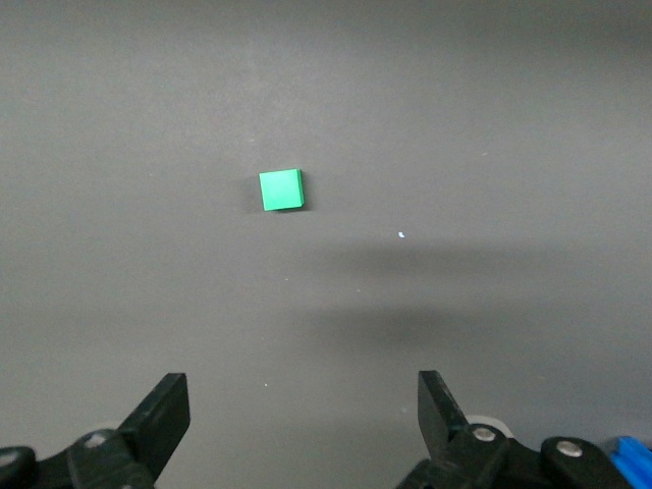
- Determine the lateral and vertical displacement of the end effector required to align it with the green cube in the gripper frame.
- 3.5 centimetres left, then 10.1 centimetres up.
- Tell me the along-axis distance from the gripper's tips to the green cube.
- Approximately 21.6 centimetres.
